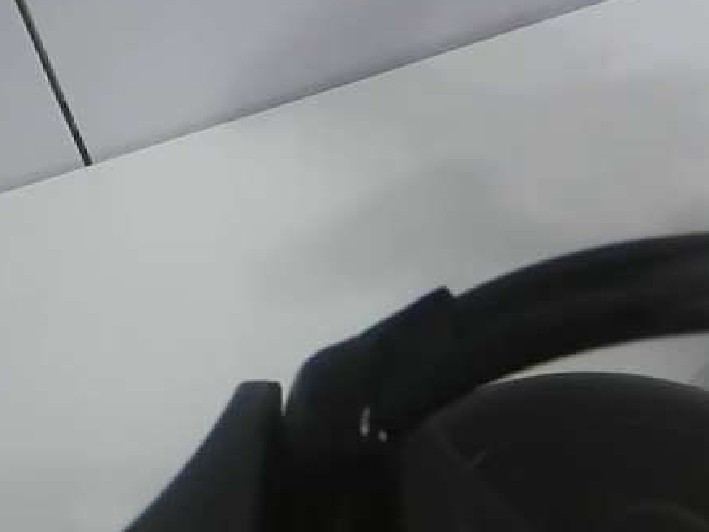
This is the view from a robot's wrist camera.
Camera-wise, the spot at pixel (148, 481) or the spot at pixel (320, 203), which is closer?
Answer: spot at pixel (148, 481)
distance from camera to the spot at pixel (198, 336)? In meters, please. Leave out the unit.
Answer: 0.296
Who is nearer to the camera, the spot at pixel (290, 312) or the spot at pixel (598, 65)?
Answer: spot at pixel (290, 312)
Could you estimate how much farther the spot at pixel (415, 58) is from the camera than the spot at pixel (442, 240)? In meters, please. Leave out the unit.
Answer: 0.121
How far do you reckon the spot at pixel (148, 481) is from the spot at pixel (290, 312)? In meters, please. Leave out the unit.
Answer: 0.080
